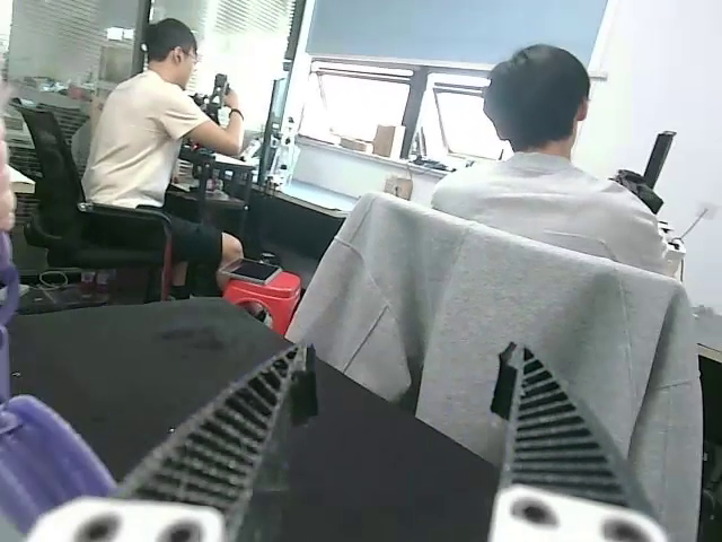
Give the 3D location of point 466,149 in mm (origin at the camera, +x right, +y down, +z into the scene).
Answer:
(614, -628, 2763)

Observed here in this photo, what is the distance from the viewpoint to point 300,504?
0.435 m

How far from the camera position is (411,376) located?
0.745 m

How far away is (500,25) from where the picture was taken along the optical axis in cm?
252.8

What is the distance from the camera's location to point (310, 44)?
3.459 m

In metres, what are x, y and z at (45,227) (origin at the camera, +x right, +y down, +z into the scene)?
(-1.135, -0.141, 1.888)

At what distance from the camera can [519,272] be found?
2.098 feet

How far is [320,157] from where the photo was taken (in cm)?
342.4

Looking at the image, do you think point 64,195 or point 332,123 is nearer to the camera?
point 64,195

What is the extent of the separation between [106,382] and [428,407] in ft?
1.297

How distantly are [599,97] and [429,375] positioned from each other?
1933 mm

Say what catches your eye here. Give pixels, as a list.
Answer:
- pouch (34, 468)

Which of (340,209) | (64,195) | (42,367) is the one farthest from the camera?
(340,209)

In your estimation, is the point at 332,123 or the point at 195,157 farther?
the point at 332,123

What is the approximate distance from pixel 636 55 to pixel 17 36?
2853mm

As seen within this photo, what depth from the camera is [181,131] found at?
6.704 ft

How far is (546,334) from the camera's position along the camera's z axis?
0.623 meters

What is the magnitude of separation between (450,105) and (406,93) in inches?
12.34
